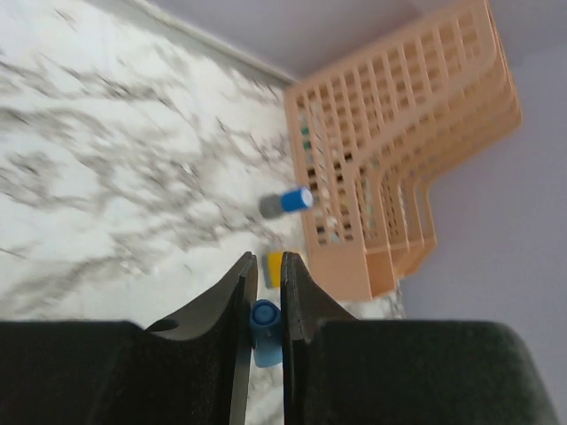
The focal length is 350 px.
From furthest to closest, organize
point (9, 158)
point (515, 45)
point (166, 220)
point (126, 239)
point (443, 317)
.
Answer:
point (443, 317) > point (515, 45) > point (166, 220) > point (126, 239) > point (9, 158)

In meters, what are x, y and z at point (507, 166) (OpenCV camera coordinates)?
(0.410, -0.095, 0.640)

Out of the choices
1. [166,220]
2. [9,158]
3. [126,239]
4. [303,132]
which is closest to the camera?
[9,158]

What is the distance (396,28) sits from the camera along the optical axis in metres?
0.484

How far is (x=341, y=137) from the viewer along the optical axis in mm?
467

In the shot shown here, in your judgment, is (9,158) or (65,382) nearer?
(65,382)

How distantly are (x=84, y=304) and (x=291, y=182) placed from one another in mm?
310

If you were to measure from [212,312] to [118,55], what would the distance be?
0.329 metres

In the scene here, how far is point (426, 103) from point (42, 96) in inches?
14.89

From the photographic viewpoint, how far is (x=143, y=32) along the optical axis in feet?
1.150

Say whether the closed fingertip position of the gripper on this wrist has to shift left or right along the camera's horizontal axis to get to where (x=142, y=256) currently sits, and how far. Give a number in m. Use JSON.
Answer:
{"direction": "left", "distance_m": 0.121}

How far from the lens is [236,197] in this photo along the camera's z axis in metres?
0.411

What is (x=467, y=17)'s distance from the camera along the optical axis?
37.1cm

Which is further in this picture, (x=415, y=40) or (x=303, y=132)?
(x=303, y=132)

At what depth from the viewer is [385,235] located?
1.670 ft

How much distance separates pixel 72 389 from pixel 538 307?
0.762m

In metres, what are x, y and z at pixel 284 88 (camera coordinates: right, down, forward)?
(-0.003, -0.199, 0.534)

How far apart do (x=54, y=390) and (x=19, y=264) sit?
0.263 metres

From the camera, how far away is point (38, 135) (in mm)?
259

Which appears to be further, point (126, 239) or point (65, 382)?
point (126, 239)

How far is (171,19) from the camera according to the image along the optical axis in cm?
38.7

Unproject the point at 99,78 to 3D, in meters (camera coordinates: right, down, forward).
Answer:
(-0.166, -0.123, 0.305)

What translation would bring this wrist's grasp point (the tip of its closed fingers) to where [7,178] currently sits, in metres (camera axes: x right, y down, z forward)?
(-0.188, -0.046, 0.090)

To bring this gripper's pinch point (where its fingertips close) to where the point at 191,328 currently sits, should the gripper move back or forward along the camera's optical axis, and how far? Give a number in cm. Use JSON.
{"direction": "back", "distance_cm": 7.8}

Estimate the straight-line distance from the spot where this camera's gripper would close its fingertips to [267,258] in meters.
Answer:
0.271

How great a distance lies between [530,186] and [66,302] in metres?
0.713

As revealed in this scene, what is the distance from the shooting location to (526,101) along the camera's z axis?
62.1 cm
